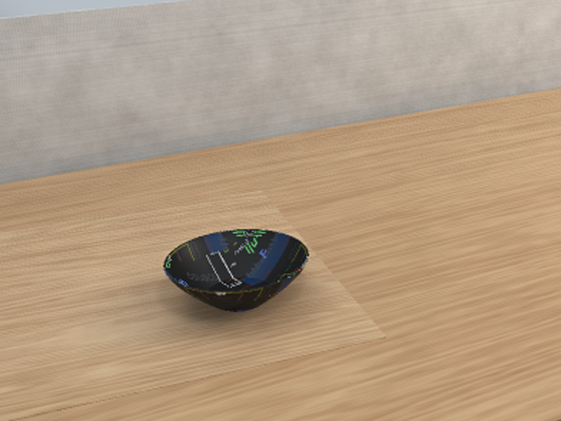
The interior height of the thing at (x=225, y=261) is 3.6 cm.
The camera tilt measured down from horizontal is 22°.
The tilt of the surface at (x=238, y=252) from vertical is 45°.
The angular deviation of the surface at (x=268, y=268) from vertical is 49°.
